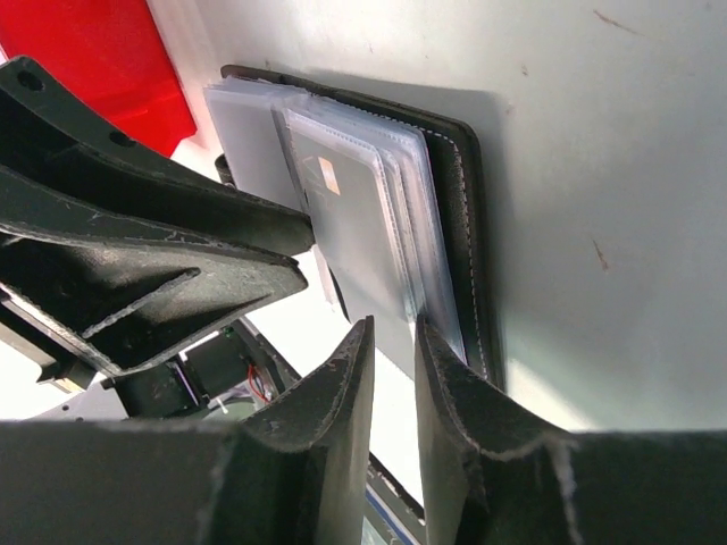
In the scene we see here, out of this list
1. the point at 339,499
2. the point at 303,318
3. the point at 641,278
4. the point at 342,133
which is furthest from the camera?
the point at 303,318

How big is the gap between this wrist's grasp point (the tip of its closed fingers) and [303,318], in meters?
0.182

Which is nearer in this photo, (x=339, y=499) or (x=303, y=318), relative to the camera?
(x=339, y=499)

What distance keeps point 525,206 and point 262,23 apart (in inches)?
4.82

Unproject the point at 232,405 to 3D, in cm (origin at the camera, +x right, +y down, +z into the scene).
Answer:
(-14.6, 15.0, 56.1)

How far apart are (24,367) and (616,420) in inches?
33.53

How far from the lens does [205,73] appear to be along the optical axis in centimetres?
25.7

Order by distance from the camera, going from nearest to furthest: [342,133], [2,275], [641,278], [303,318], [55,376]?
[641,278]
[342,133]
[2,275]
[55,376]
[303,318]

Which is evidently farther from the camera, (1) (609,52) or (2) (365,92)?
(2) (365,92)

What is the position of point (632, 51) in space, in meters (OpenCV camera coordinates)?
(0.040, -0.033, 0.069)

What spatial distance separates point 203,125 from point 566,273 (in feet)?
0.878

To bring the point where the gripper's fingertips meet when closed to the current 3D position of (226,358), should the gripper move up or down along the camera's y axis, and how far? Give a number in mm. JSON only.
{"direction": "down", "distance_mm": 79}

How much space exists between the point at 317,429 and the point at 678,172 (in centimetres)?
6.7

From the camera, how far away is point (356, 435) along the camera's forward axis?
0.284 feet

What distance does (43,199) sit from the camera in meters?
0.158

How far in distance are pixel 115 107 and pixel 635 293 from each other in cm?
29.8

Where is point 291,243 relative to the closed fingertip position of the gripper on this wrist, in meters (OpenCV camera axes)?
(-0.037, -0.028, 0.042)

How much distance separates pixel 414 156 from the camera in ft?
0.377

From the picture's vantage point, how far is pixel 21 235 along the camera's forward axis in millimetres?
152

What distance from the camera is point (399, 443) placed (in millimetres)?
265

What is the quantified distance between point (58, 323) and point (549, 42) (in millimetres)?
172

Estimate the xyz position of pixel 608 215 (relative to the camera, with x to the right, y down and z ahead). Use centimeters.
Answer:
(4.4, -1.0, 8.6)

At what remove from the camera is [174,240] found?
0.164 metres

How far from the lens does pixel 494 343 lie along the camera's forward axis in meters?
0.136

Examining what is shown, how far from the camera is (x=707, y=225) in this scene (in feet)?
0.232

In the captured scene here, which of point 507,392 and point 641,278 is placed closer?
point 641,278

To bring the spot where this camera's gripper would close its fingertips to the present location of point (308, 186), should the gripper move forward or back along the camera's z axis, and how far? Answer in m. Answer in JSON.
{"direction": "forward", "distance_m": 0.025}
